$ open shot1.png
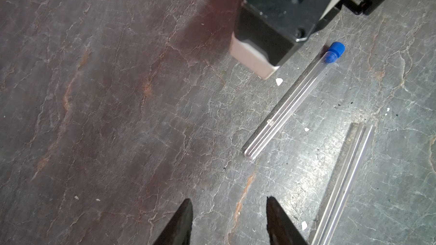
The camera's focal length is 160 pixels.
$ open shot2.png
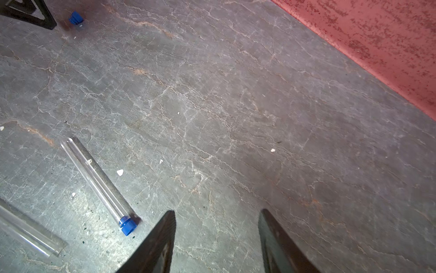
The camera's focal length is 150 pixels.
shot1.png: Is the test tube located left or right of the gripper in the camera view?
Right.
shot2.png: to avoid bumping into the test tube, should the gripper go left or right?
Right.
